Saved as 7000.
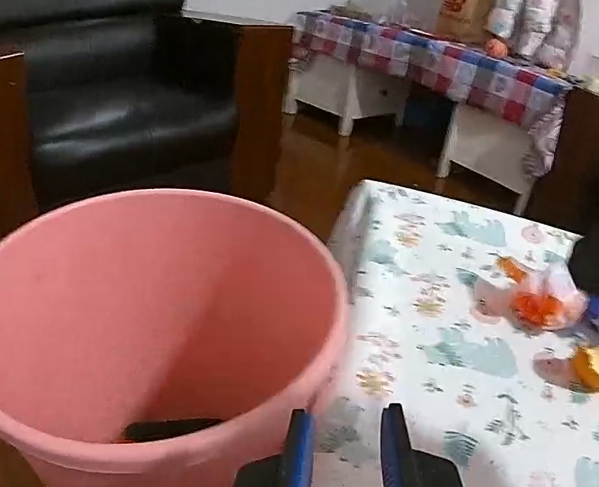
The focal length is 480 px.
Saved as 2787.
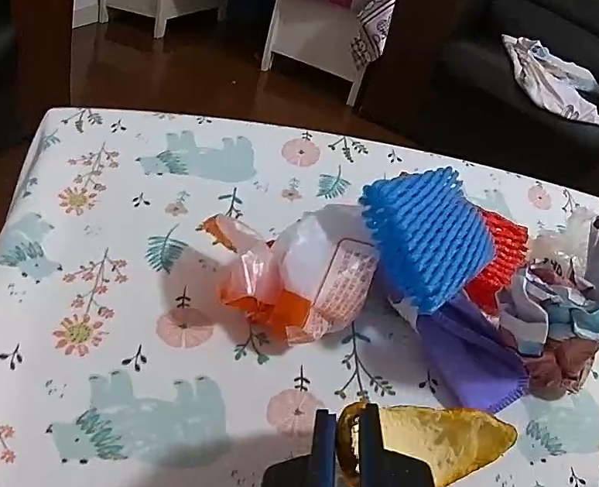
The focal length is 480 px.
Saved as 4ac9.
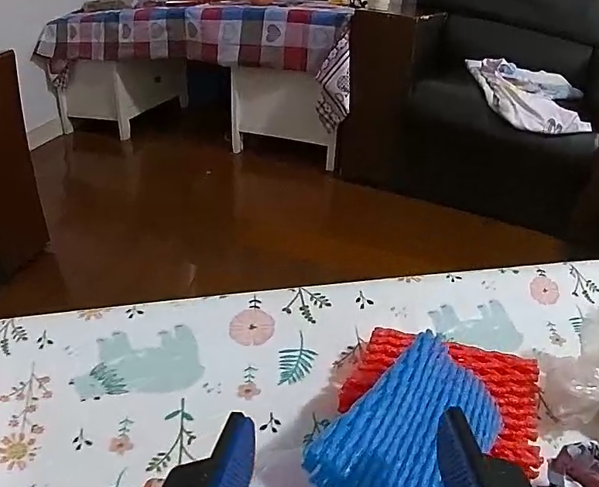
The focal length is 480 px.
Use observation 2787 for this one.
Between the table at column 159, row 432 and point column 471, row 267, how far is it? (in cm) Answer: 14.6 cm
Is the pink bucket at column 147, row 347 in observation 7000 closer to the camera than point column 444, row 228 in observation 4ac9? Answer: yes
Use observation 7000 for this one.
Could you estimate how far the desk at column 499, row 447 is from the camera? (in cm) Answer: 22.1 cm
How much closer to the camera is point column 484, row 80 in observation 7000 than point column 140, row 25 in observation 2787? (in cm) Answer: 33.8 cm
